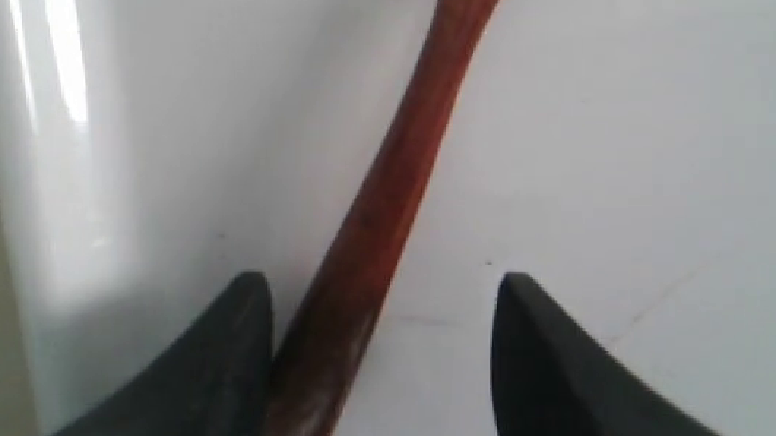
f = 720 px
Looking at the image, how far left or right of the fingertips is the wooden spoon near (409, 173)?

Right 0.4 centimetres.

What's the z-distance of the wooden spoon near (409, 173) from the camera?
[a] 6.9 centimetres
[b] 11.7 centimetres
[c] 4.0 centimetres
[d] 2.4 centimetres

[b] 11.7 centimetres

Per the end effector's camera, does it need to go up or down to point at the wooden spoon near (409, 173)?
[a] down
[b] up

[b] up

